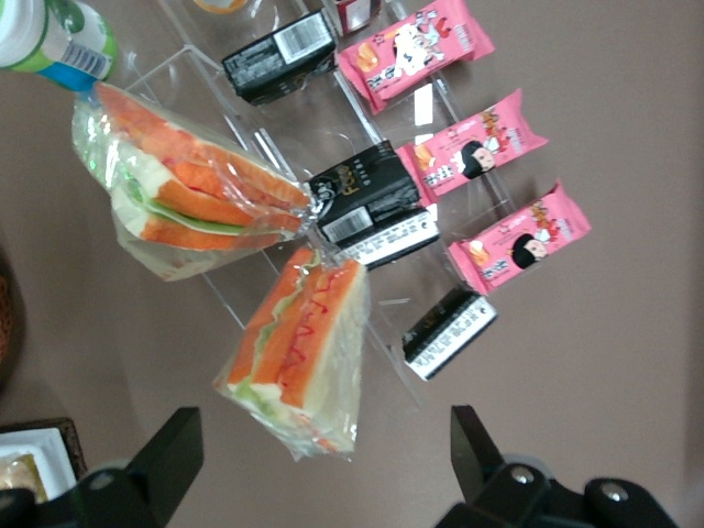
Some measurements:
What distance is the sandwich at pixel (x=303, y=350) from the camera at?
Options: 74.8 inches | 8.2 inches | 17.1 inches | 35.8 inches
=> 8.2 inches
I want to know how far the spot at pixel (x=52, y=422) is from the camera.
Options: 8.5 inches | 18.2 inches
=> 18.2 inches
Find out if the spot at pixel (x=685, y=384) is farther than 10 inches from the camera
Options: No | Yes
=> Yes
